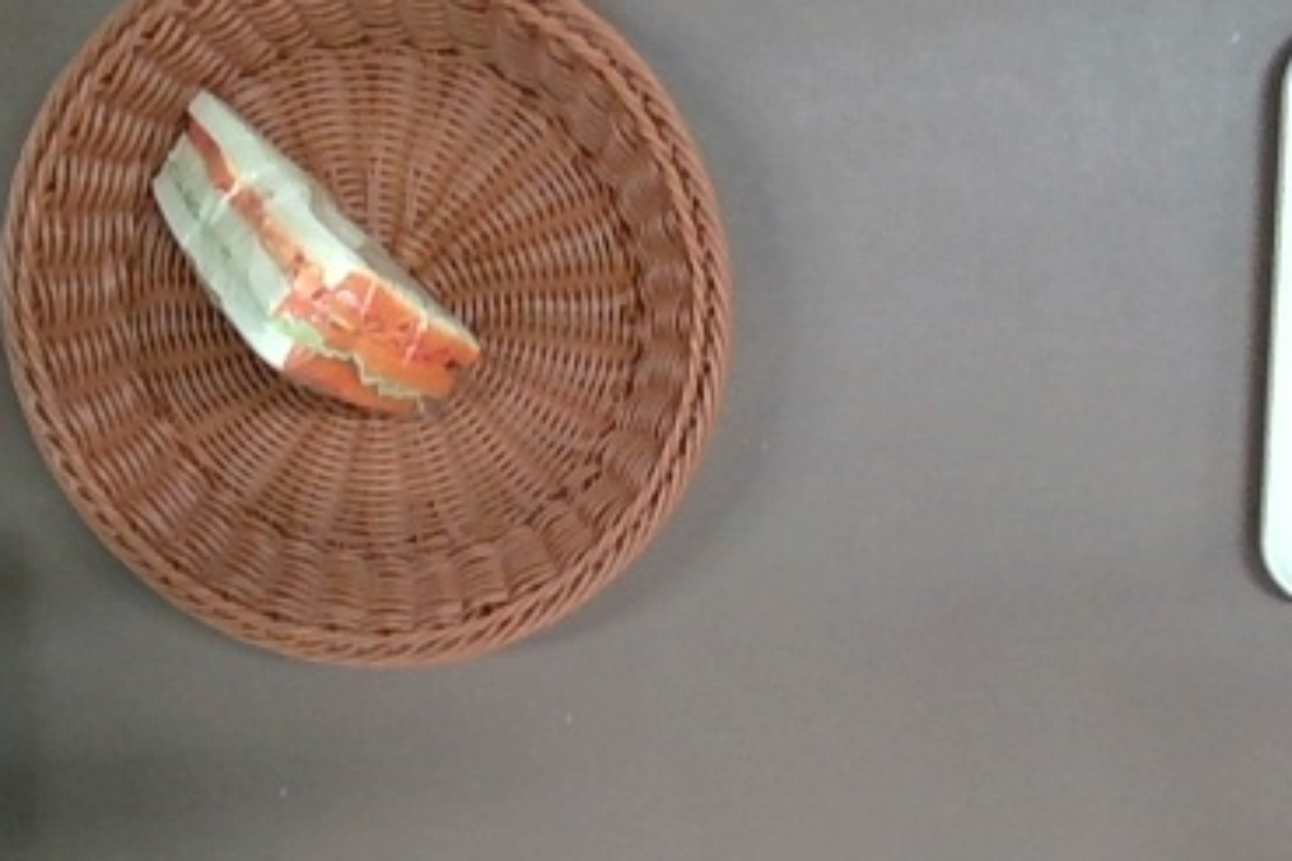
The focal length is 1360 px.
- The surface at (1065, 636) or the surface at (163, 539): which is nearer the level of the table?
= surface at (1065, 636)
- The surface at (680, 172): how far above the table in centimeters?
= 5
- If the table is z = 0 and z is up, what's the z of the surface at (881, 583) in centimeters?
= 0
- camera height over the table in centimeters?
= 62
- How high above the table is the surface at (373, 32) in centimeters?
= 2
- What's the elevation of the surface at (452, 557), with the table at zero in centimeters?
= 2
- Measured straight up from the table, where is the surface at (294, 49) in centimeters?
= 2
